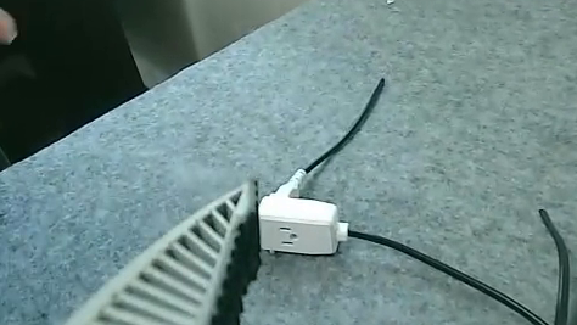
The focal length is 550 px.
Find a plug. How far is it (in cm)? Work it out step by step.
Pixel: (303, 227)
Endpoints: (300, 254), (305, 200)
Size in pixels = sqrt((305 - 300)^2 + (254 - 200)^2) = 54 px
True size ≈ 3.2 cm
Distance from the camera = focal length * true size / size in pixels = 550 * 3.2 / 54 = 32.6 cm
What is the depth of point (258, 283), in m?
0.330
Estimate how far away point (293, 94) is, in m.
0.473
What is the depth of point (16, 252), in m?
0.380
